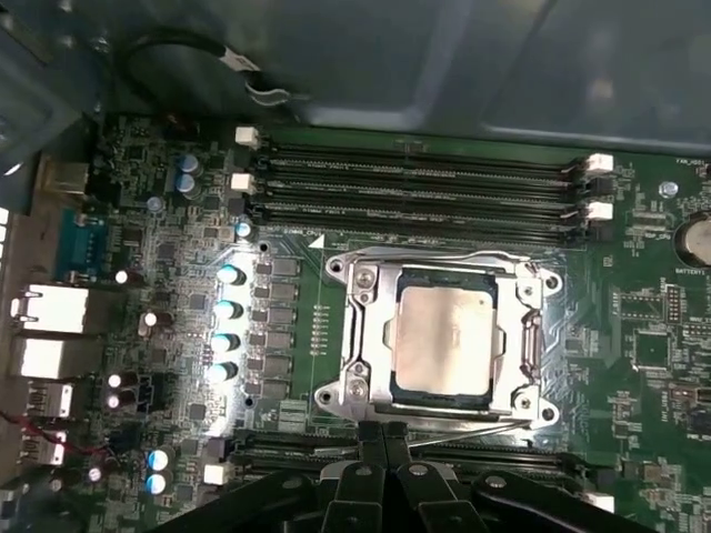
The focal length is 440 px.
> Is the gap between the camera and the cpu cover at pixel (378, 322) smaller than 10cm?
no
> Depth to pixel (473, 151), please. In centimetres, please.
roughly 19.6cm
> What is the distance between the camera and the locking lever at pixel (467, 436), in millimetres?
roughly 183mm
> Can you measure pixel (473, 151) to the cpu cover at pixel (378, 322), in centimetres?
roughly 8.7cm
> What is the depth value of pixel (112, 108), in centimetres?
roughly 19.5cm
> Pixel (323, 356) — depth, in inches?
roughly 7.4in
